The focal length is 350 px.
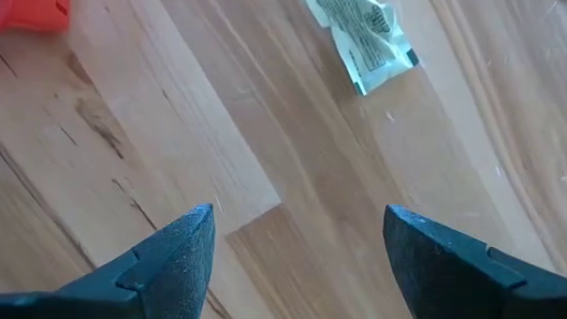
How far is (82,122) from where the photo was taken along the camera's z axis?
153 millimetres

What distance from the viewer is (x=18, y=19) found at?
103 millimetres

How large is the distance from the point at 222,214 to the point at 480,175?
127 millimetres

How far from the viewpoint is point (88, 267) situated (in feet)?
0.523

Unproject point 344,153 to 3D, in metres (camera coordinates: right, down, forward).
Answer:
(0.028, -0.003, 0.167)

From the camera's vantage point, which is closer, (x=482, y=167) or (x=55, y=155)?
(x=55, y=155)

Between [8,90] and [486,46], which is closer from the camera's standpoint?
[8,90]

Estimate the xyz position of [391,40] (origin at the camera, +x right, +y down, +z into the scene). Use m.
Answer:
(0.048, -0.054, 0.159)

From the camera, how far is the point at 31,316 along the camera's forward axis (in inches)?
1.38

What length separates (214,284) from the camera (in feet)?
0.546

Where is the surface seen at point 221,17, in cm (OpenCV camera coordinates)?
(-2.8, -6.4, 15.5)

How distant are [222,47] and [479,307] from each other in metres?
0.135

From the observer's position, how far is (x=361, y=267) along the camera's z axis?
17.3cm

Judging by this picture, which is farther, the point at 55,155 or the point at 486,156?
the point at 486,156

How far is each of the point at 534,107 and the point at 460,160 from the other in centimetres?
4.5

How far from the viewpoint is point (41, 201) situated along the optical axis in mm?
154

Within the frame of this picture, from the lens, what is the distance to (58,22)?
0.135 meters

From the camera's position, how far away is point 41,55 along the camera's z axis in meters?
0.149

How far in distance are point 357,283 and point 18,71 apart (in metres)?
0.184

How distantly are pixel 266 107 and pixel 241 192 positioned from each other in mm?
41

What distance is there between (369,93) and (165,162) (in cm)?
10.0
